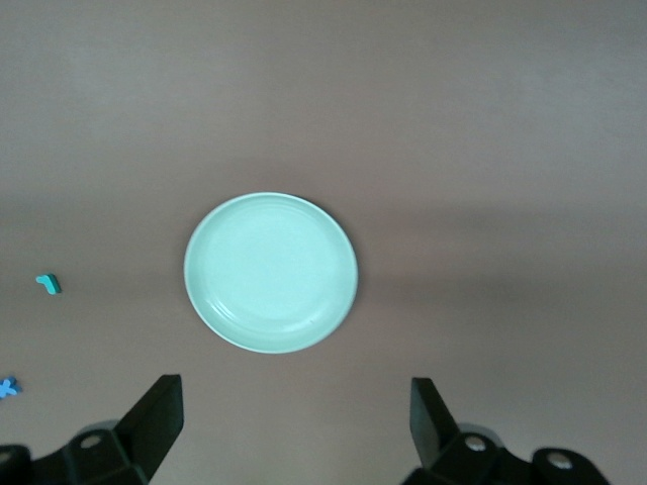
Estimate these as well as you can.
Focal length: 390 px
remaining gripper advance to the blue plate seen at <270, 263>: 31 cm
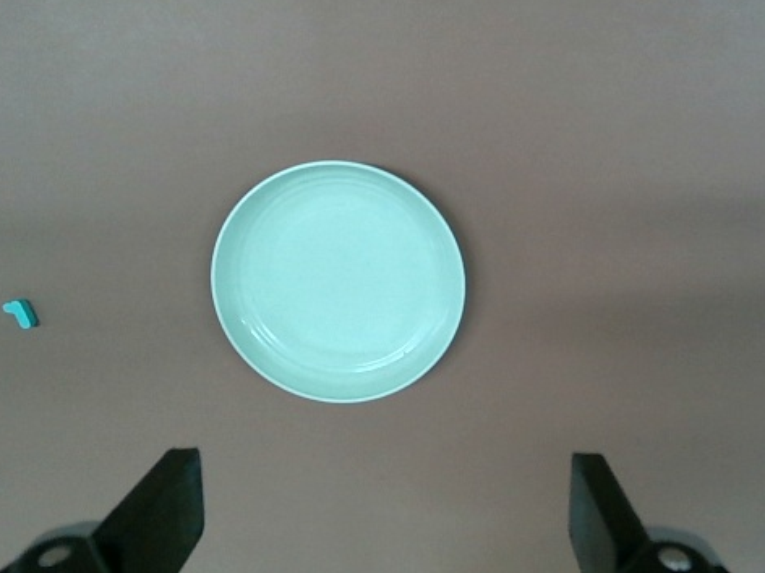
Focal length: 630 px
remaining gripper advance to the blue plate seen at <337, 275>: 35 cm
